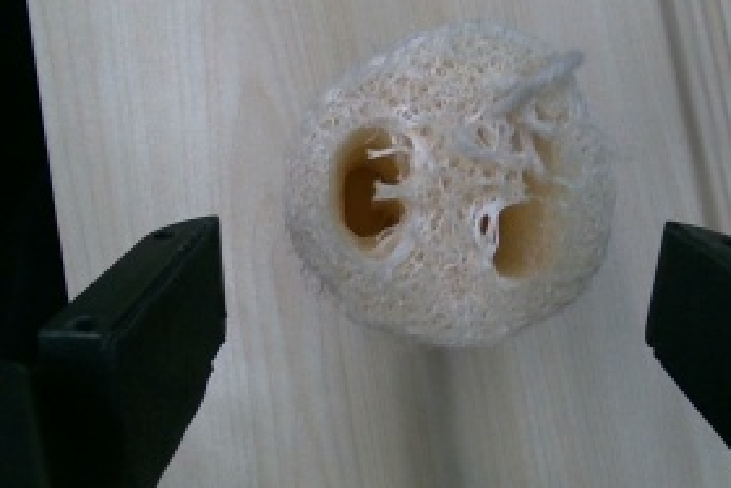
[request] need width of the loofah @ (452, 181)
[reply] Roughly 6.1 centimeters.
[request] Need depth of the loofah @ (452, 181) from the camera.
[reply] Around 10.7 centimeters.
